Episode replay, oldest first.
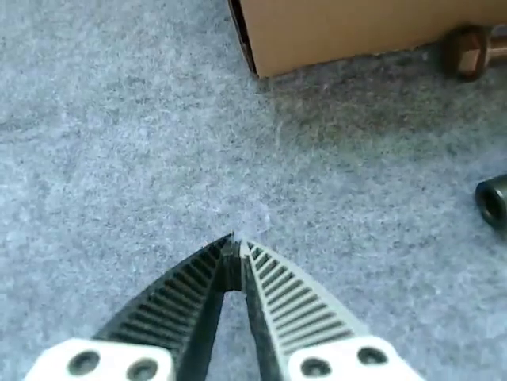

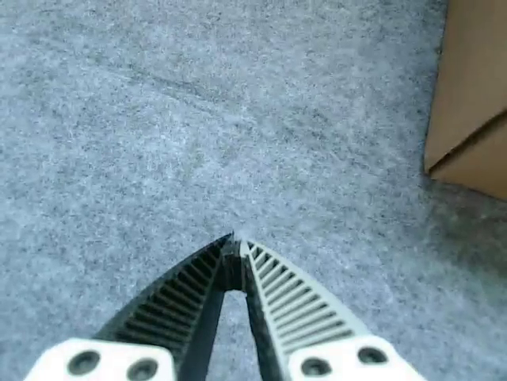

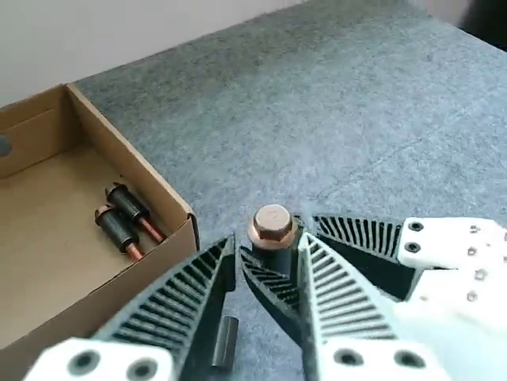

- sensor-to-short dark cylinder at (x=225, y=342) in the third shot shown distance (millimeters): 239
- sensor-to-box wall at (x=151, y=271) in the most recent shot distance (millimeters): 237
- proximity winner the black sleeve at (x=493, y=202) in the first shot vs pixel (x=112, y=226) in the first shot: black sleeve at (x=493, y=202) in the first shot
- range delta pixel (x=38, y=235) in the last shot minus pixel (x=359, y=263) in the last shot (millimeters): 137
